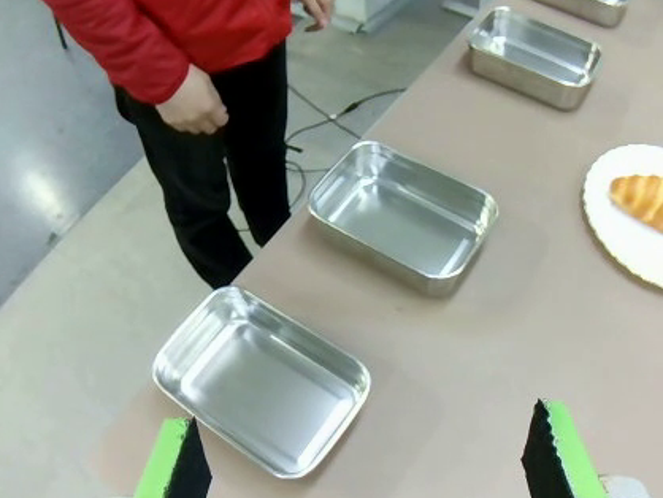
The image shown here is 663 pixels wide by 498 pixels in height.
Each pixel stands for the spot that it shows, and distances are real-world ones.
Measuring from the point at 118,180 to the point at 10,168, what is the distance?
0.551m

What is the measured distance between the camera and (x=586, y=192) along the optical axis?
0.647 metres

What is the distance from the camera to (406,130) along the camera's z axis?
0.736m

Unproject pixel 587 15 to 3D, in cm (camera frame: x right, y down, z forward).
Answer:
(43.5, -40.2, 86.1)

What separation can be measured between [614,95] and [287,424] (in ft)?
2.135

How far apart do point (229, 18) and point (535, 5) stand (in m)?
0.519

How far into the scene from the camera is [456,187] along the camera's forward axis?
61.7 centimetres

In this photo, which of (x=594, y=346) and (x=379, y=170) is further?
(x=379, y=170)

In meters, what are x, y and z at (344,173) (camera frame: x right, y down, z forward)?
(0.015, -0.085, 0.649)

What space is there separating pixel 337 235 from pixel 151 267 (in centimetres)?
128.7

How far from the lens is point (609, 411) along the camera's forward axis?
1.684ft

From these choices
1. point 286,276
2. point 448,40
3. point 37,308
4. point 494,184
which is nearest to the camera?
point 286,276

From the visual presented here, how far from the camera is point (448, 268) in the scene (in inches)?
23.73

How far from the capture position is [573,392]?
52.8cm

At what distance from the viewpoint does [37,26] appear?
8.870 ft

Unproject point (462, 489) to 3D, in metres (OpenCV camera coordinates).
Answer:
(0.120, 0.218, 0.485)

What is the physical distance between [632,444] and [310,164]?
156.8cm

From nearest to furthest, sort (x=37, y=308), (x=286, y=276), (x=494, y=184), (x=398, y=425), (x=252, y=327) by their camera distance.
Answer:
(x=398, y=425), (x=252, y=327), (x=286, y=276), (x=494, y=184), (x=37, y=308)

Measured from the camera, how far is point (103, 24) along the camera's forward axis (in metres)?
0.634

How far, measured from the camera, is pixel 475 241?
60.8 cm

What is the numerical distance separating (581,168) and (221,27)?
1.752ft

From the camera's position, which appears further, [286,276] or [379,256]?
[286,276]

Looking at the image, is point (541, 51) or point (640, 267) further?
point (541, 51)
